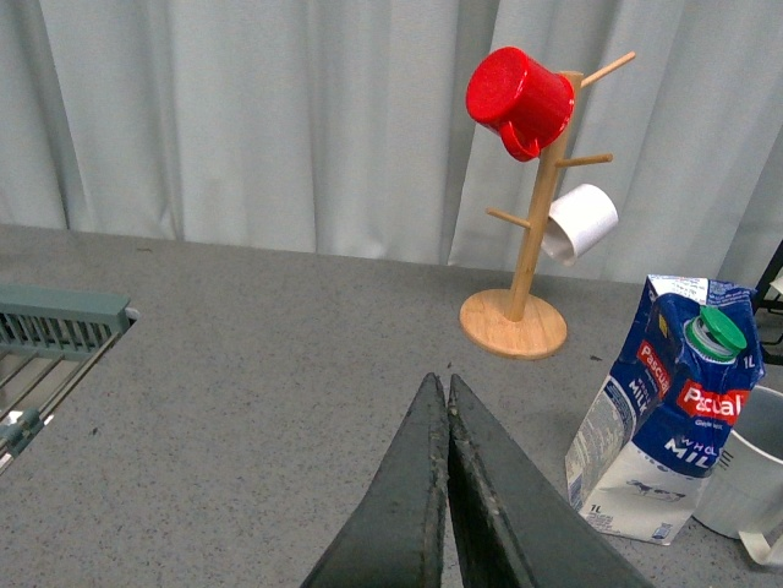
**Question:** In a photo editor, should I drag the red mug right or left to bring it horizontally closer to the cup?
**Answer:** Right.

**Question:** Taking image rows numbered from the top, is the row of the cup minus the row of the red mug negative or positive?
**Answer:** Positive.

**Question:** After a left-right flip of the image, is the cup to the right or left of the red mug?
**Answer:** Left.

